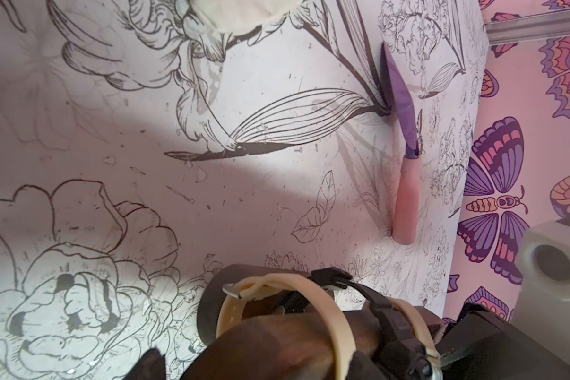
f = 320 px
What's the horizontal offset of the purple-bladed knife at (410,169) from the tool tip in this view?
Estimate: 6 inches right.

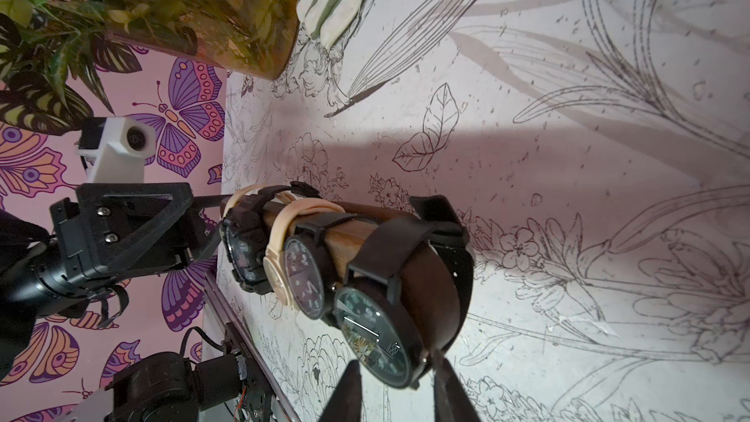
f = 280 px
What's the horizontal offset of the beige watch at (306,205) from the tool tip in this view?
Estimate: 2 inches left.

